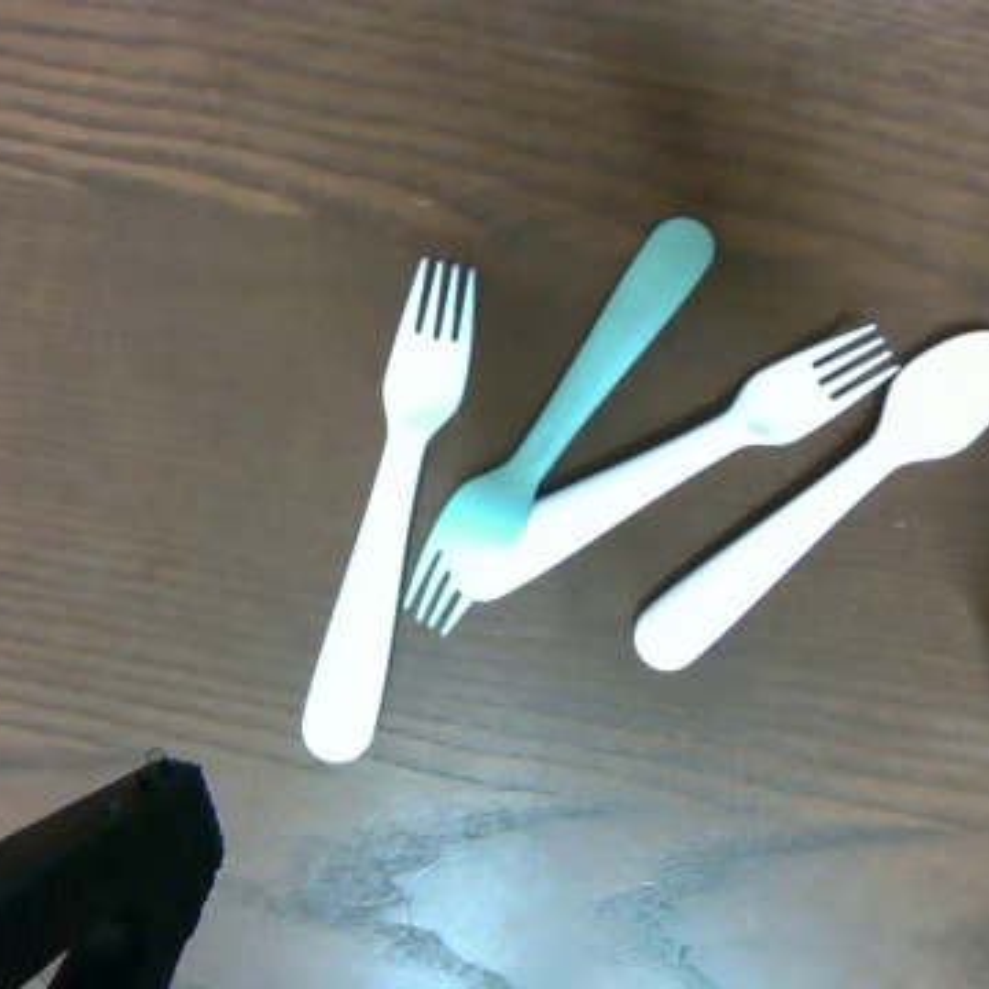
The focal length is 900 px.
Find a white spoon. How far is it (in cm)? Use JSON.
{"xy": [954, 385], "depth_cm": 30.0}
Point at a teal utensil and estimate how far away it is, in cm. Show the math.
Position in the image: (479, 531)
Edge pixels: (416, 610), (705, 229)
Apparent span = √((705 − 416)² + (610 − 229)²) = 478 px
Physical span ≈ 16.0 cm
Distance = focal length × physical span ÷ apparent span = 900 × 16.0 ÷ 478 = 30.1 cm
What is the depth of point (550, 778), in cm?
28.6
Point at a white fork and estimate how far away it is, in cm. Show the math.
Position in the image: (435, 333)
Edge pixels: (324, 760), (456, 266)
Apparent span = √((456 − 324)² + (760 − 266)²) = 511 px
Physical span ≈ 16.6 cm
Distance = focal length × physical span ÷ apparent span = 900 × 16.6 ÷ 511 = 29.2 cm
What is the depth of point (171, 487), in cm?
28.8
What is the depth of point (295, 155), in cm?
30.1
